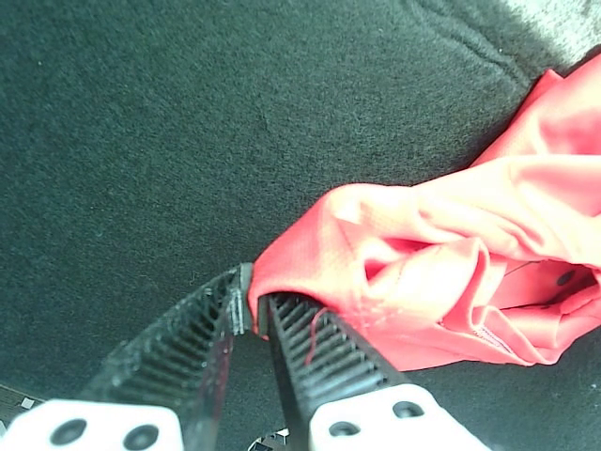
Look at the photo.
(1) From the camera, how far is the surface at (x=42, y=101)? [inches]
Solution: 7.9 in
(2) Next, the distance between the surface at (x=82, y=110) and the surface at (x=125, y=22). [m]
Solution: 0.046 m
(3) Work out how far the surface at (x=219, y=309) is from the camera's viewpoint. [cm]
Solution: 11.1 cm
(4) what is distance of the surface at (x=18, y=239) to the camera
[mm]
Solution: 224 mm
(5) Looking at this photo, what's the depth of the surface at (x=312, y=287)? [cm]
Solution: 11.6 cm
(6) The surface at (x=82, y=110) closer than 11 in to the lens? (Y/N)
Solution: Y
